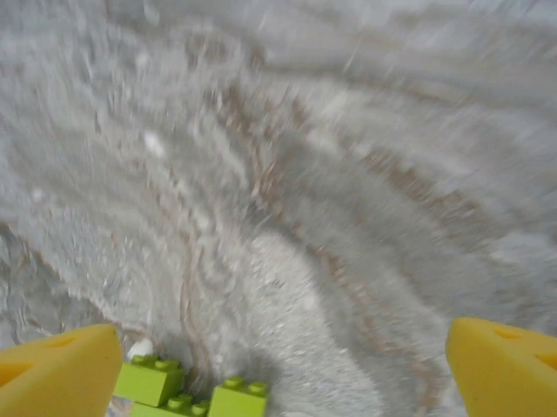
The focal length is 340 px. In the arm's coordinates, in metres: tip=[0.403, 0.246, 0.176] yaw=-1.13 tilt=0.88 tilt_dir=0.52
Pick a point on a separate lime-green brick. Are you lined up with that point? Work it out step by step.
Separate lime-green brick: at (235, 400)
Spot straight below the gripper: (304, 353)
Offset right in the picture ≈ -0.041 m
Offset up in the picture ≈ -0.026 m
Picture right, in the arm's axes = (cos(yaw), sin(yaw)) = (cos(-1.13), sin(-1.13)) = (0.427, -0.904)
Picture up, in the arm's axes = (-sin(yaw), cos(yaw)) = (0.904, 0.427)
Move = offset right * picture right + offset up * picture up = -0.041 * (0.427, -0.904) + (-0.026) * (0.904, 0.427) = (-0.041, 0.026) m
New position = tip + move = (0.403, 0.246) + (-0.041, 0.026) = (0.362, 0.272) m
Length of the move = sqrt((-0.041)^2 + 0.026^2) = 0.049 m
Lined up (within 0.02 m)? 0.049 >= 0.02, so no
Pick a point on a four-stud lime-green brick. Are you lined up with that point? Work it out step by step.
Four-stud lime-green brick: at (150, 381)
Spot straight below the gripper: (304, 353)
Offset right in the picture ≈ -0.095 m
Offset up in the picture ≈ -0.016 m
Picture right, in the arm's axes = (cos(yaw), sin(yaw)) = (cos(-1.13), sin(-1.13)) = (0.427, -0.904)
Picture up, in the arm's axes = (-sin(yaw), cos(yaw)) = (0.904, 0.427)
Move = offset right * picture right + offset up * picture up = -0.095 * (0.427, -0.904) + (-0.016) * (0.904, 0.427) = (-0.055, 0.079) m
New position = tip + move = (0.403, 0.246) + (-0.055, 0.079) = (0.348, 0.325) m
Length of the move = sqrt((-0.055)^2 + 0.079^2) = 0.096 m
Lined up (within 0.02 m)? 0.096 >= 0.02, so no
